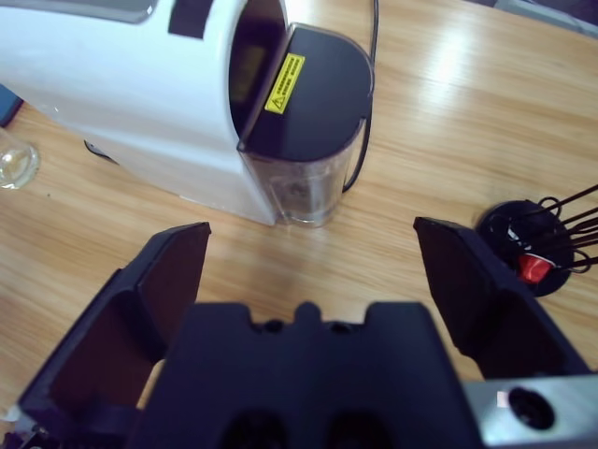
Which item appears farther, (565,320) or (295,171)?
(565,320)

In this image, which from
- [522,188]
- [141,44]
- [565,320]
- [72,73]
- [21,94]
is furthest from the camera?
[522,188]

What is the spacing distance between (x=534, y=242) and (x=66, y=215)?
0.559 meters

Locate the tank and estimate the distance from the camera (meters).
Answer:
(308, 139), 0.172 meters

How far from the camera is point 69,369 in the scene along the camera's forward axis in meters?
0.056

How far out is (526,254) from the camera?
0.930ft

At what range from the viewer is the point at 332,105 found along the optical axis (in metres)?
0.177

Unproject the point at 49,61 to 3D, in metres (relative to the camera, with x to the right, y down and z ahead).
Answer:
(-0.151, -0.104, 0.156)

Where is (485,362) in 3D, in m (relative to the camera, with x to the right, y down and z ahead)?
(0.053, 0.037, 0.082)

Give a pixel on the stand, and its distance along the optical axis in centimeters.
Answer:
(532, 248), 29.4 centimeters

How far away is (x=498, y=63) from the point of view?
14.91 inches

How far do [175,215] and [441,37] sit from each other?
17.39 inches

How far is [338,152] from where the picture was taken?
0.170 meters

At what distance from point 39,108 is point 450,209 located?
0.411 meters

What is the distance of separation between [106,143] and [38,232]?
0.696 ft

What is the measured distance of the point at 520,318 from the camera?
0.069 m

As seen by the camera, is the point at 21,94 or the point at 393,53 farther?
the point at 393,53

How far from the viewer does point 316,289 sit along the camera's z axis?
318 mm

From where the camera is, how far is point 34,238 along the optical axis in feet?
1.130
